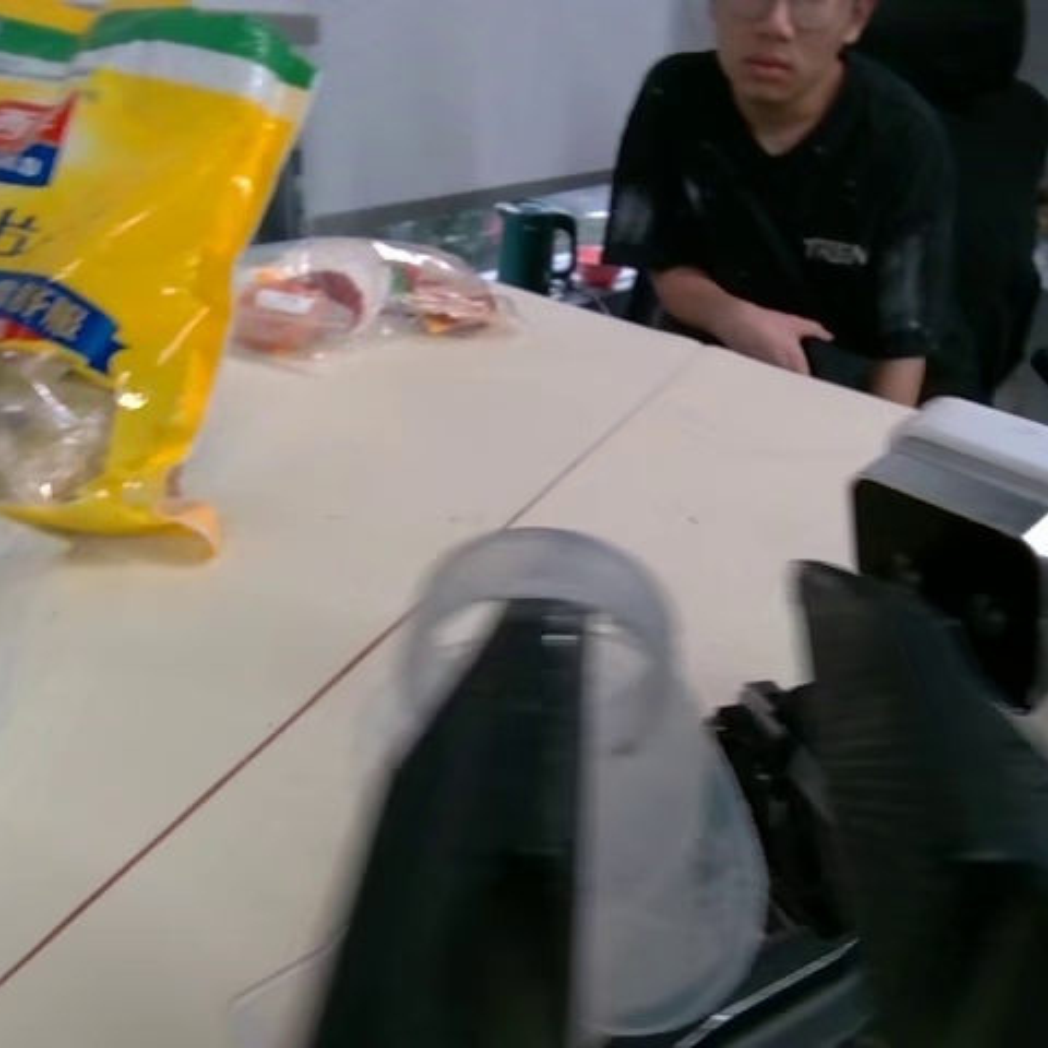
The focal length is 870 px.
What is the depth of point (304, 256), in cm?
62.6
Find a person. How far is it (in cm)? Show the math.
Pixel: (808, 177)
Endpoints: (625, 125), (952, 220)
Size in the image = √((952 − 625)² + (220 − 125)²) = 341 px
Real size ≈ 41.8 cm
Depth = focal length × real size ÷ size in the image = 870 × 41.8 ÷ 341 = 106.6 cm
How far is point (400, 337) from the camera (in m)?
0.660
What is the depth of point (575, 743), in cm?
6.9
